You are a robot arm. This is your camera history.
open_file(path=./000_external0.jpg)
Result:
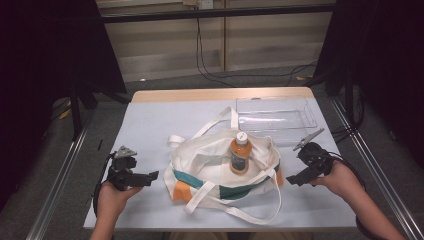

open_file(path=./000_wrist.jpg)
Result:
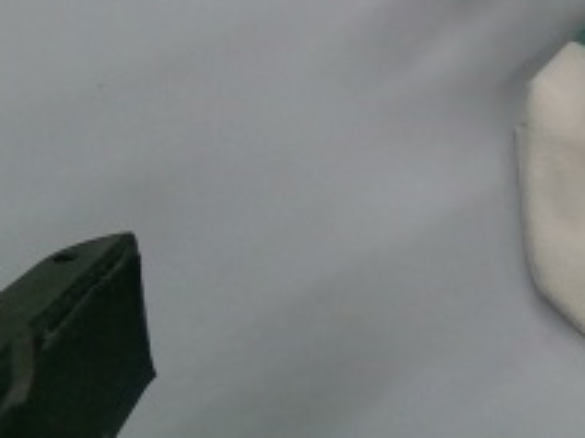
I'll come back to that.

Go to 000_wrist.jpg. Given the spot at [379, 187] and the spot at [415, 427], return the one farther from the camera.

the spot at [379, 187]

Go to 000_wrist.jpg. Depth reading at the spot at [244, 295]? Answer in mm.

155 mm

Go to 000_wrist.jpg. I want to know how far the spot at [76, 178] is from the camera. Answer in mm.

167 mm

